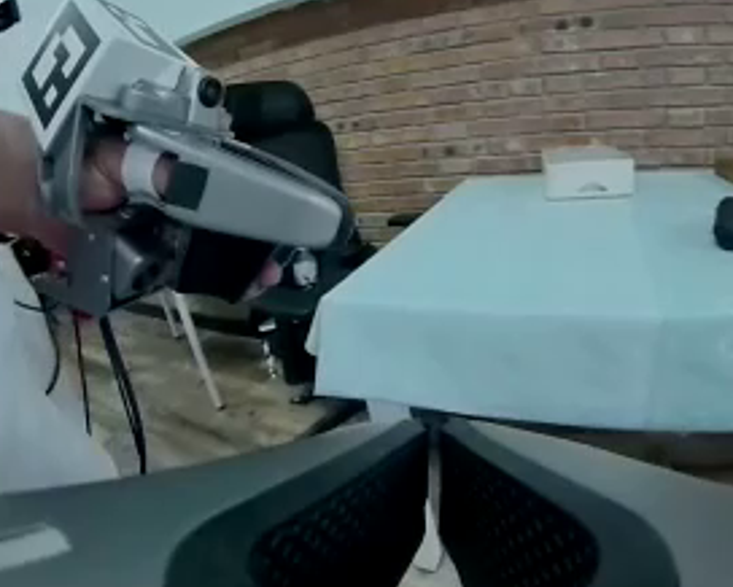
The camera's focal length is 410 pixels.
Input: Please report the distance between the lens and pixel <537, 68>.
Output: 99.6 cm.
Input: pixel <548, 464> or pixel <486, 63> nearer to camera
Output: Pixel <548, 464>.
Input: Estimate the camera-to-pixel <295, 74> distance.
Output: 135.4 cm.
